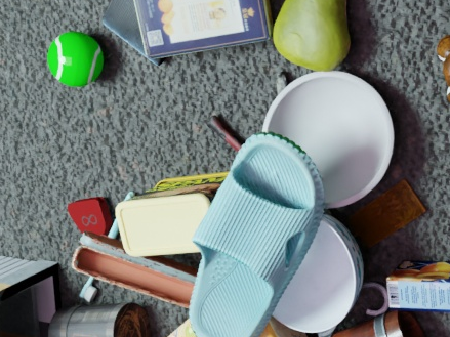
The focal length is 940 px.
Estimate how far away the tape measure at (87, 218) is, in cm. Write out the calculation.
Endpoints: (67, 213), (112, 213)
Physical span ≈ 5.8 cm
Apparent span = 112 - 67 = 45 px
Depth = focal length * physical span / apparent span = 940 * 5.8 / 45 = 121.2 cm
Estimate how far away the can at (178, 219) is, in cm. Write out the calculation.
Endpoints: (125, 251), (227, 173)
Physical span ≈ 15.2 cm
Apparent span = sqrt((227 - 125)^2 + (251 - 173)^2) = 128 px
Depth = focal length * physical span / apparent span = 940 * 15.2 / 128 = 111.6 cm
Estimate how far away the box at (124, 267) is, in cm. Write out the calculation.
Endpoints: (75, 250), (192, 288)
Physical span ≈ 15.1 cm
Apparent span = sqrt((192 - 75)^2 + (288 - 250)^2) = 123 px
Depth = focal length * physical span / apparent span = 940 * 15.1 / 123 = 115.4 cm
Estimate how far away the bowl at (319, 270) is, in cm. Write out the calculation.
Endpoints: (346, 226), (293, 330)
Physical span ≈ 13.2 cm
Apparent span = sqrt((346 - 293)^2 + (330 - 226)^2) = 117 px
Depth = focal length * physical span / apparent span = 940 * 13.2 / 117 = 106.1 cm
